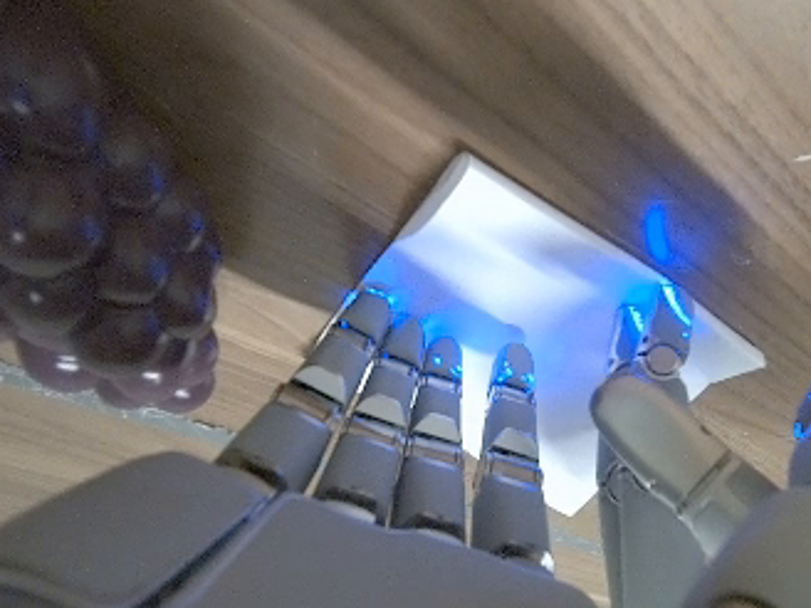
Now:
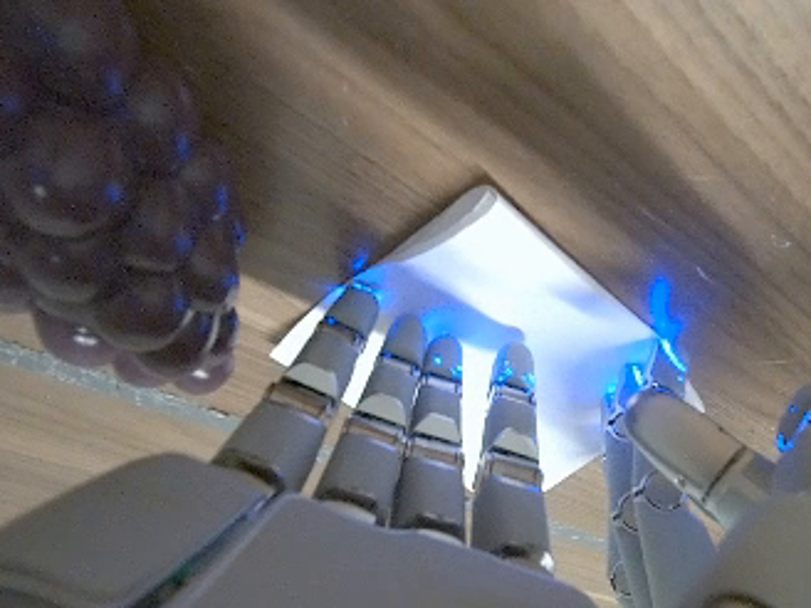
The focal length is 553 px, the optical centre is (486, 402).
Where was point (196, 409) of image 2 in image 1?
[182, 421]
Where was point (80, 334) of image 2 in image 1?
[62, 362]
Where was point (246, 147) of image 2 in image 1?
[221, 176]
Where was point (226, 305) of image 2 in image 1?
[203, 328]
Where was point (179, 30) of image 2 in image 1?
[153, 71]
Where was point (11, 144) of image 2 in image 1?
out of view
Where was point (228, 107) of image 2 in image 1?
[203, 140]
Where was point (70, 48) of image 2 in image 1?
[45, 102]
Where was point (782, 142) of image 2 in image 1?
[736, 168]
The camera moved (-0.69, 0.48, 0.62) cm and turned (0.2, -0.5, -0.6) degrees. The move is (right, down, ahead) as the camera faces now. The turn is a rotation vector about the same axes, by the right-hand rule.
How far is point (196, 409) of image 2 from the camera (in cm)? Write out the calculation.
Match in image 1: (182, 421)
Lens distortion: small
Without the rotation = (182, 421) rotated by (-0.2, 0.5, 0.6) degrees = (188, 420)
Disparity in y = 420 - 409 = 11 px
Pixels from centre = 420 - 402 = 18 px
Depth = (focal length * move down - pixels from centre * move ahead) / disparity = (553 * 0.48 - 18 * 0.62) / 11 = (265.44 - 11.16) / 11 = 254.28 / 11 = 23.1 cm
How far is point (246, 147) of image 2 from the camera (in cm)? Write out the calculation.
Match in image 1: (221, 176)
Lens distortion: small, but non-square pixels can throw off triangulation
Estimated depth: about 13.9 cm
